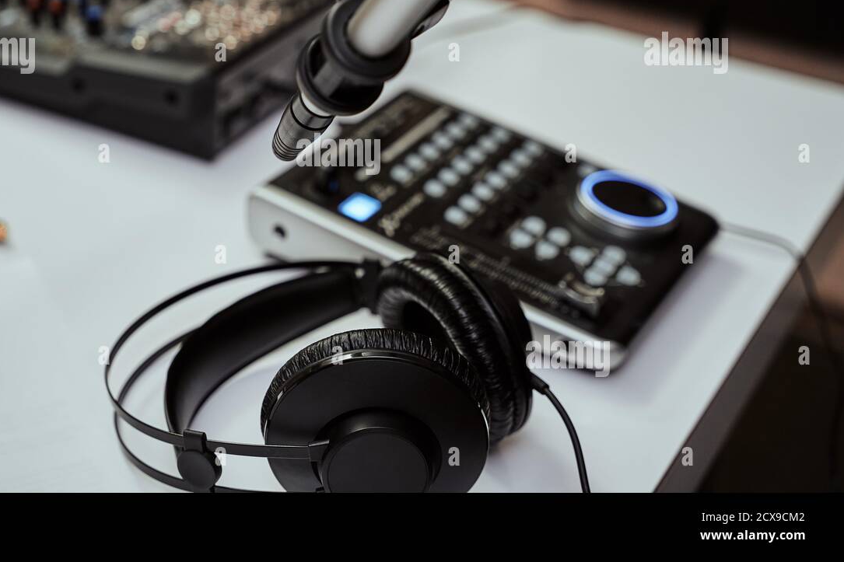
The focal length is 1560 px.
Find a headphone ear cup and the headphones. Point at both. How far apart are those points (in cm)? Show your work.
Headphone ear cup: pixel (379, 345), depth ≈ 75.7 cm
Headphones: pixel (351, 378), depth ≈ 75.4 cm
Gap in the image plane ≈ 2.1 cm
Depth gap = 75.7 − 75.4 = 0.3 cm
Total distance = √(gap in the image plane² + depth gap²) = √(2.1² + 0.3²) = 2.1 cm
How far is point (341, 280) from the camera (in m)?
0.923
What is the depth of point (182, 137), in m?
1.114
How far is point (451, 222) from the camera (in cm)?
97.6
